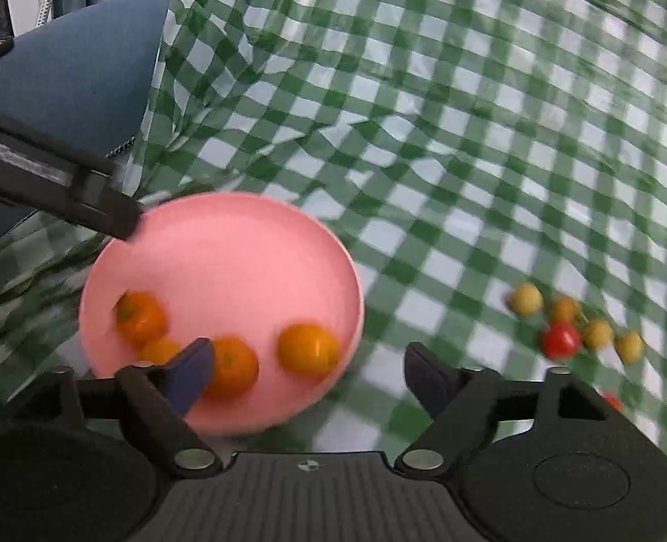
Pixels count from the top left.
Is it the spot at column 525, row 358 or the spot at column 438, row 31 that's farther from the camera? The spot at column 438, row 31.
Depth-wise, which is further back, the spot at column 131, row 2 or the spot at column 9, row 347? The spot at column 131, row 2.
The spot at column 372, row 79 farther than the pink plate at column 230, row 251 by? Around 6.3 inches.
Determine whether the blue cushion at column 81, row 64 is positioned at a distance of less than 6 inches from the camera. No.
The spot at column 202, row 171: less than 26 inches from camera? Yes.
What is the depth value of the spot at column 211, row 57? Around 15.1 inches.
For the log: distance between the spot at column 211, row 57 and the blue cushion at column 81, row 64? Around 6.4 inches.
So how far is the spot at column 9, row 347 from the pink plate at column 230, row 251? Around 7.7 inches.
